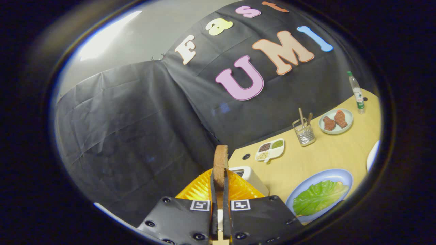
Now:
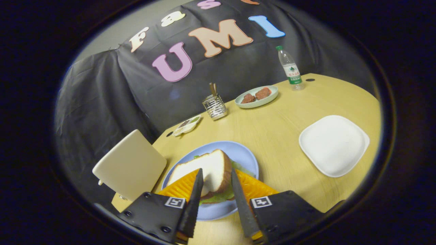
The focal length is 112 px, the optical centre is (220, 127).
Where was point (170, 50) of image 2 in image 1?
[235, 64]
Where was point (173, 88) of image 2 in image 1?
[243, 107]
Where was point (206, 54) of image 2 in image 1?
[278, 71]
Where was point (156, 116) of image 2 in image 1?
[226, 137]
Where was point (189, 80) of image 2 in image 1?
[260, 99]
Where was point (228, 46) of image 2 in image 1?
[296, 62]
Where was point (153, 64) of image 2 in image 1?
[217, 80]
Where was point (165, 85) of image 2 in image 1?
[234, 103]
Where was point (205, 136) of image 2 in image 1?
[304, 165]
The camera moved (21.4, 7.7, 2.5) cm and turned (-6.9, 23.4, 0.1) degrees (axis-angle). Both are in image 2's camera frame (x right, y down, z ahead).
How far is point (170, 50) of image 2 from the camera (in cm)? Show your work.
In image 1: (235, 64)
Lens distortion: too large to triangulate
Estimated depth ≈ 59.7 cm
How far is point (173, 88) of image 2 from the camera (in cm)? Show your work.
In image 1: (243, 107)
Lens distortion: too large to triangulate
Estimated depth ≈ 76.2 cm
